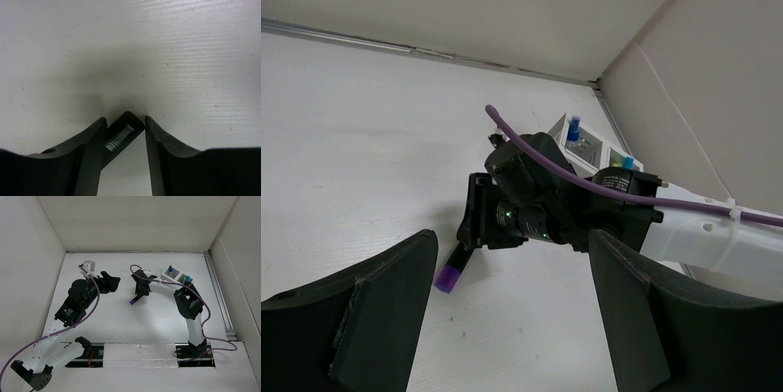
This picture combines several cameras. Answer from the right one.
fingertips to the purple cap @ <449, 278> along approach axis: 11 cm
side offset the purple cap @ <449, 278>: 10 cm left
